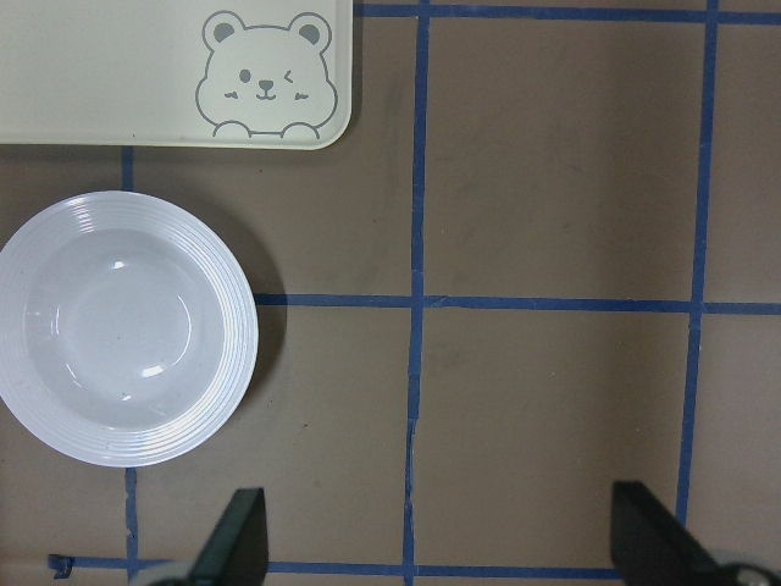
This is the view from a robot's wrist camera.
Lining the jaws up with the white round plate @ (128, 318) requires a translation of 23.6 cm to the left and 0.8 cm up.
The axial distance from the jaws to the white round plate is 31.9 cm.
